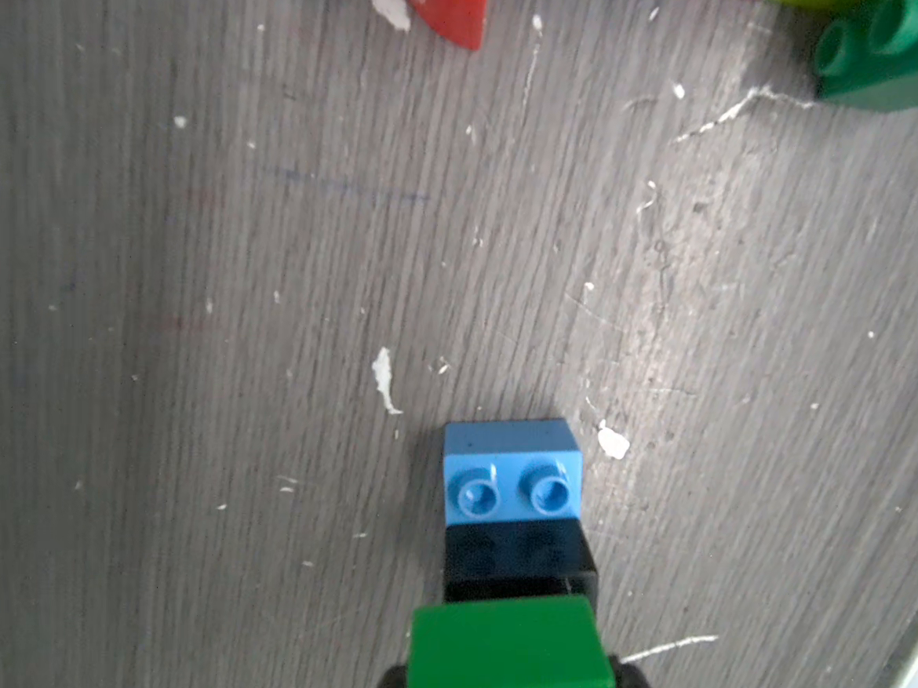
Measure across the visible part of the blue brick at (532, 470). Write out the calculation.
True span: about 3.1 cm
Opposite edges: (444, 474), (582, 469)
Span in pixels = sqrt((582 - 444)^2 + (474 - 469)^2) = 138 px
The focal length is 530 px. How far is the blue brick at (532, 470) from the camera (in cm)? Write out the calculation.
Depth = focal length * true span / span in pixels = 530 * 3.1 / 138 = 11.9 cm
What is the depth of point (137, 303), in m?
0.120
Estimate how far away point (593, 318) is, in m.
0.130
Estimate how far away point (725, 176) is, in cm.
12.3
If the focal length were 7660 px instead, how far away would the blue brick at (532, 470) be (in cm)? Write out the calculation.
Depth = focal length * true span / span in pixels = 7660 * 3.1 / 138 = 172.1 cm
